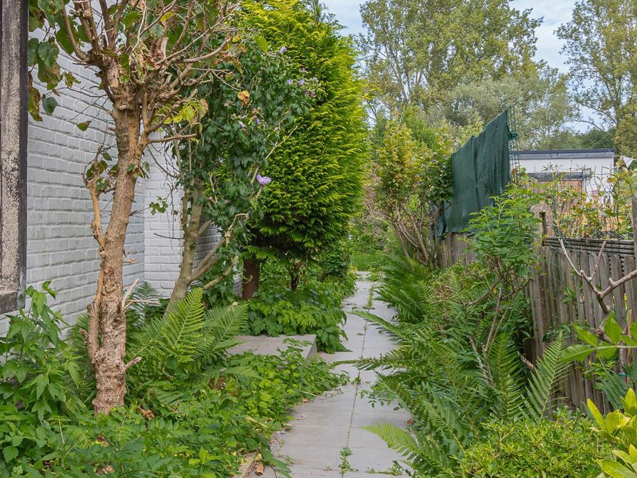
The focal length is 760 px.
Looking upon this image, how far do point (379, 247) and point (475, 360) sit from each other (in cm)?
1344

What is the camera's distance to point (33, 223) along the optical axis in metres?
4.52

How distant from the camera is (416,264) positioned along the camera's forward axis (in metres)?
11.5

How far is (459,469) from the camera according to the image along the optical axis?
2.69m

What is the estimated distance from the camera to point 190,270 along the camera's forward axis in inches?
254

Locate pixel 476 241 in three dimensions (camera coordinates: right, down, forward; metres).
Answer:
(1.07, 0.01, 5.58)

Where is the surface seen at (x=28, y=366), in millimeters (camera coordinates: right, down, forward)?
(-1500, 663, 3759)

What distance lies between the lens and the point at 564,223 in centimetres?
534

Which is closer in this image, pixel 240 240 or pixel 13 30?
pixel 13 30

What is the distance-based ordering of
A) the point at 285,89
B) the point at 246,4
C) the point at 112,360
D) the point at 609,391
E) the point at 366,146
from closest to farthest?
1. the point at 609,391
2. the point at 112,360
3. the point at 246,4
4. the point at 285,89
5. the point at 366,146

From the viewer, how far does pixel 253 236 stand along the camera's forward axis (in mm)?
8653

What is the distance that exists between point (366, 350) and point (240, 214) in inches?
83.3

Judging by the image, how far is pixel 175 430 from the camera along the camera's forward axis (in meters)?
3.80

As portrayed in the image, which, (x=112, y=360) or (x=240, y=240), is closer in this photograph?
(x=112, y=360)

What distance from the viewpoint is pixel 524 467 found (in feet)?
8.38

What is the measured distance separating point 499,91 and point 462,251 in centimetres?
2568

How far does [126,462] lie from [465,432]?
1672mm

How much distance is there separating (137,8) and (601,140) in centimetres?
3713

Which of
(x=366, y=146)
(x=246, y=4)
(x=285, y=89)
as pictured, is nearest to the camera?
(x=246, y=4)

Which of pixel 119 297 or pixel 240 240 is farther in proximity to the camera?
pixel 240 240

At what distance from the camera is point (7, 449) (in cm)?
340

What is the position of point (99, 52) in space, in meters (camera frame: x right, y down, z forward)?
(-1.18, -1.01, 3.94)

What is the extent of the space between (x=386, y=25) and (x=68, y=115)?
103ft
